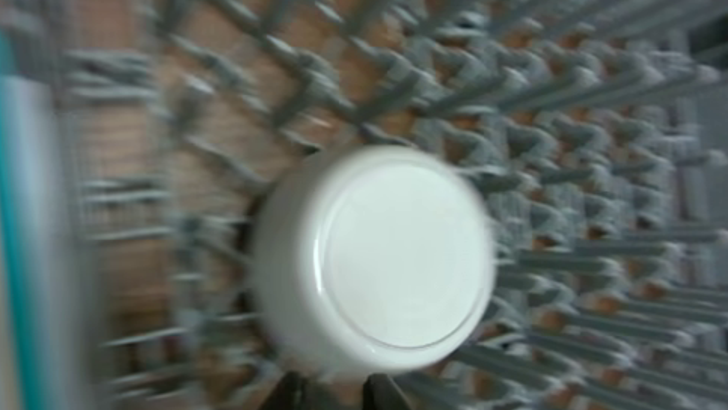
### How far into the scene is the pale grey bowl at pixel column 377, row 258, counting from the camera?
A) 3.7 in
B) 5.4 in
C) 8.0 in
C)

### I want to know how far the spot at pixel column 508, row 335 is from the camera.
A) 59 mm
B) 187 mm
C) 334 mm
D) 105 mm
C)

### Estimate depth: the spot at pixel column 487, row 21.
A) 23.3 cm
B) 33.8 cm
B)

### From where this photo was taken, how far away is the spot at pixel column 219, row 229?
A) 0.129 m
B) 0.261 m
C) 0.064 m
B)

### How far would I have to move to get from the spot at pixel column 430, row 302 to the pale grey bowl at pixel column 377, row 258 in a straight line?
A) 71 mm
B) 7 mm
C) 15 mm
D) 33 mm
D)

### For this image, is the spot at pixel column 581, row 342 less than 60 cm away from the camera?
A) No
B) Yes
B)

